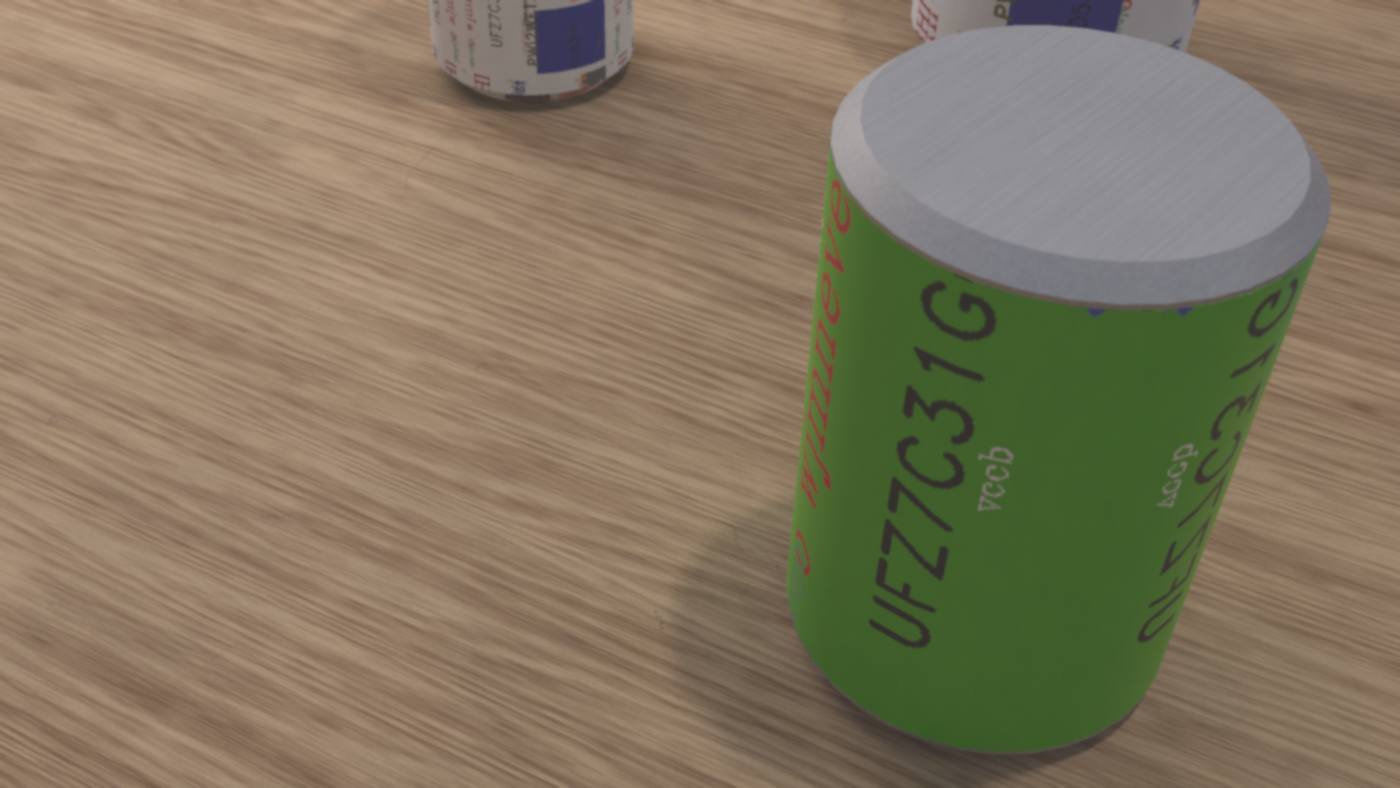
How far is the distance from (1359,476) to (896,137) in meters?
0.168

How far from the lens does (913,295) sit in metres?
0.206

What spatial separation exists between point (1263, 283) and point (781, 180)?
21.8 cm

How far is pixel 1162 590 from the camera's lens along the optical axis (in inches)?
9.49

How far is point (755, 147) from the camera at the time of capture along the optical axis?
417 mm

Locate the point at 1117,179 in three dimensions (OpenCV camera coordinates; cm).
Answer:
(5.9, -3.1, 20.8)

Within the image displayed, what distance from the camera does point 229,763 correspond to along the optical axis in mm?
259

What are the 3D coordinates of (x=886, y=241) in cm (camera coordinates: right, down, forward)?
(2.6, -2.1, 20.5)

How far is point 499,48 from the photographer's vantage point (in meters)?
0.414

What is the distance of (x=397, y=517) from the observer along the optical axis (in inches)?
12.01

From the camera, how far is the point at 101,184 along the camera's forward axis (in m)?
0.394

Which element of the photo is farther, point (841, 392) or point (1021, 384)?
point (841, 392)

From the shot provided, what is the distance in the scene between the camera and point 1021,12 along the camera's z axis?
1.372ft

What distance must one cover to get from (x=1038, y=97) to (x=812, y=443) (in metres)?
0.068

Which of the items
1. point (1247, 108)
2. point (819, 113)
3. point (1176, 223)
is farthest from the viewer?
point (819, 113)

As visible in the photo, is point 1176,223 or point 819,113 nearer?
point 1176,223

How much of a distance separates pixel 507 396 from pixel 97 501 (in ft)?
0.295

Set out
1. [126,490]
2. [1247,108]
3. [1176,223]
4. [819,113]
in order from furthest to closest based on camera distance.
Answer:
[819,113], [126,490], [1247,108], [1176,223]

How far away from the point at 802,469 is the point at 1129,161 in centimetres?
8.0

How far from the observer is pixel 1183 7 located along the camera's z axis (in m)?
0.426

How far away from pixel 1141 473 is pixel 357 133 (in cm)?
27.3

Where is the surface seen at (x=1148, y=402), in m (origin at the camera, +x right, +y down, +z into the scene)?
(0.063, 0.001, 0.205)
